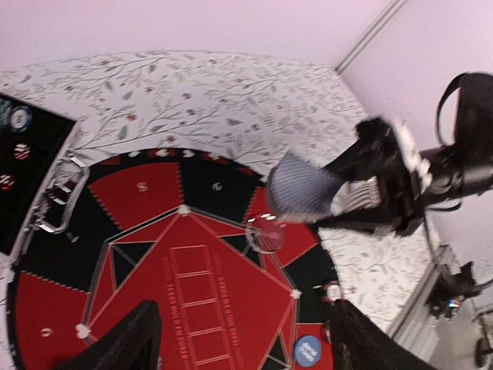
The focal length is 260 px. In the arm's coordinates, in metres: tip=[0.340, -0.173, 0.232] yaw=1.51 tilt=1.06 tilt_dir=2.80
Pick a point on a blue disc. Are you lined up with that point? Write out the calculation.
Blue disc: pixel (309, 347)
Where the gripper would land if lowered vertically: (158, 318)
Error right in the picture ~ 0.213 m
Error up in the picture ~ -0.039 m
Picture right, in the arm's axes = (cos(yaw), sin(yaw)) = (cos(1.51), sin(1.51)) = (0.061, 0.998)
Picture up, in the arm's axes = (-sin(yaw), cos(yaw)) = (-0.998, 0.061)
Move = error right * picture right + error up * picture up = 0.213 * (0.061, 0.998) + (-0.039) * (-0.998, 0.061) = (0.052, 0.210) m
Target = tip + move = (0.340, -0.173) + (0.052, 0.210) = (0.392, 0.037) m
Distance to move = sqrt(0.052**2 + 0.210**2) = 0.216 m
Lined up (within 0.02 m)? 0.216 >= 0.02, so no
